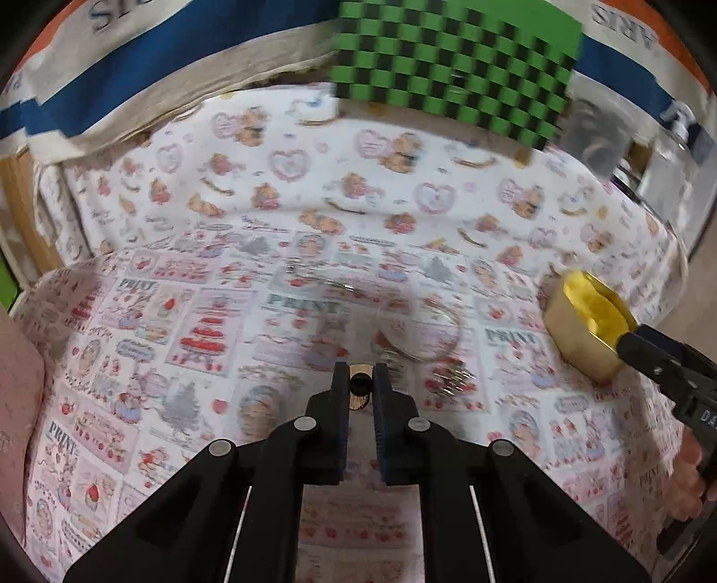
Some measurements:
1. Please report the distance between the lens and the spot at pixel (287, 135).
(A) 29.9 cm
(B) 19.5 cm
B
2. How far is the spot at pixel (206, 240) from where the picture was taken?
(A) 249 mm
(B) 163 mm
A
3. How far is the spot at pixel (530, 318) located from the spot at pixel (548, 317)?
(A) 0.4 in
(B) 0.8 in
B
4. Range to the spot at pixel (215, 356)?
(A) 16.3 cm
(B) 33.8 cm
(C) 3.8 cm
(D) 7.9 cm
A
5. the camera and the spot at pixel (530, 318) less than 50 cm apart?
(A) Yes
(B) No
A
